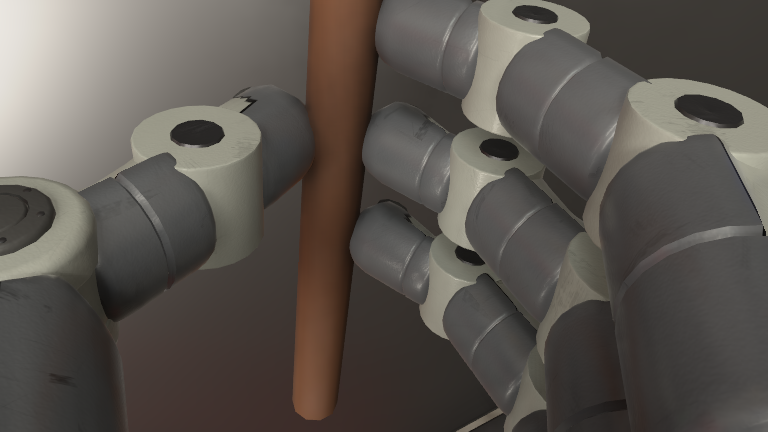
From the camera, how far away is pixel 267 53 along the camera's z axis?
350 millimetres

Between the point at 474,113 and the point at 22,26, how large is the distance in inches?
12.31

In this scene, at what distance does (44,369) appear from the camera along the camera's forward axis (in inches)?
3.09

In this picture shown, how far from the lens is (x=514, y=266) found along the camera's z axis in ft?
0.40

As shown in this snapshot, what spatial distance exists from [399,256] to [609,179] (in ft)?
0.24

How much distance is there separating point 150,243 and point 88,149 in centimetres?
31.4

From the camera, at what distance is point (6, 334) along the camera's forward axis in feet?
0.26

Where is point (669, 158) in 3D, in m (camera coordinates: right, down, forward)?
(0.037, -0.007, 0.081)

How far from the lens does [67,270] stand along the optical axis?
0.10 metres

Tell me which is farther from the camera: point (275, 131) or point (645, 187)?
point (275, 131)

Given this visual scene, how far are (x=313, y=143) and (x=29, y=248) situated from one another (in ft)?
0.23

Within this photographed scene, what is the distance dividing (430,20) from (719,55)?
297 millimetres

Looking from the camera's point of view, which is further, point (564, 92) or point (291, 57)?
point (291, 57)

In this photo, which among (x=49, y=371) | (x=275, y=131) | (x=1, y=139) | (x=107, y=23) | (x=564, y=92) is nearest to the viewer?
(x=49, y=371)

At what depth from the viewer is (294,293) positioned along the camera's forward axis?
46.5 cm

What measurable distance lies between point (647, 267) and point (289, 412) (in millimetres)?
525

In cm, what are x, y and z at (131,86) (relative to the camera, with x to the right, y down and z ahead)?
(-14.6, -7.5, 36.1)

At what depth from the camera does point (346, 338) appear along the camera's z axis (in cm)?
49.6

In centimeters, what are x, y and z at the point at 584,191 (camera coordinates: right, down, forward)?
(3.3, -0.4, 10.3)

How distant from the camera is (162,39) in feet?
1.13

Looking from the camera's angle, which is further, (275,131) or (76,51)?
(76,51)

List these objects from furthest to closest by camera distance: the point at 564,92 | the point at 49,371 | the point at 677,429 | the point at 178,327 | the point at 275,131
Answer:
the point at 178,327 > the point at 275,131 > the point at 564,92 > the point at 49,371 > the point at 677,429

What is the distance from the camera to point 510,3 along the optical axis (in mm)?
124
